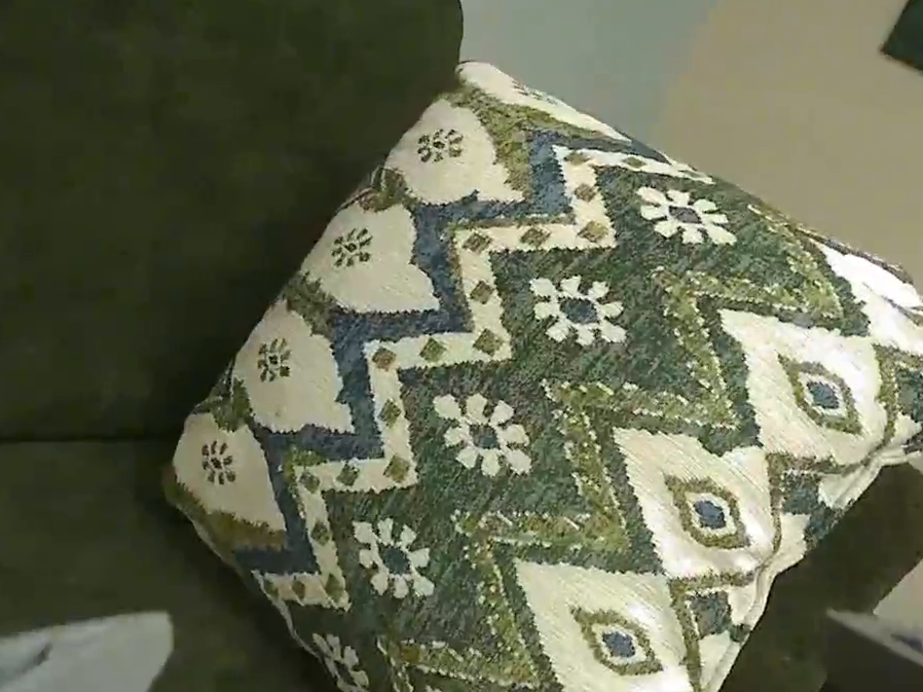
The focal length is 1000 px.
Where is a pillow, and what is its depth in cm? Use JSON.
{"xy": [563, 392], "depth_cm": 53.3}
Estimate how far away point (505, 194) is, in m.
0.58
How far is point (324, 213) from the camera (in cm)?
86.1
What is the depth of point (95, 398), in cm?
74.0
